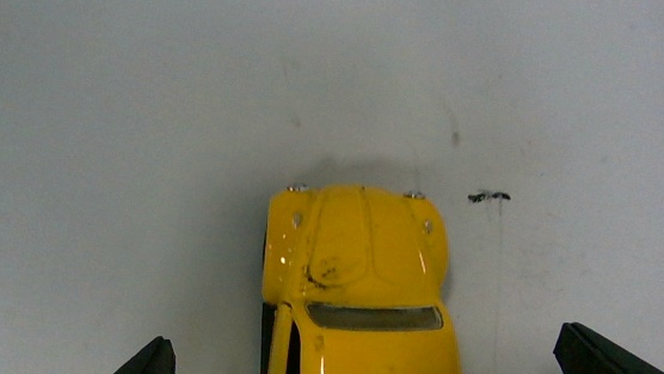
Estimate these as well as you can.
### What's the camera's distance to the toy near 361,349? Answer in centimeters. Tell me briefly.
The toy near 361,349 sits about 9.6 cm away.

### how far left or right do the fingers have to go to be in line with the toy near 361,349
Answer in centimeters. Tell me briefly.
0.3 cm to the right or so.

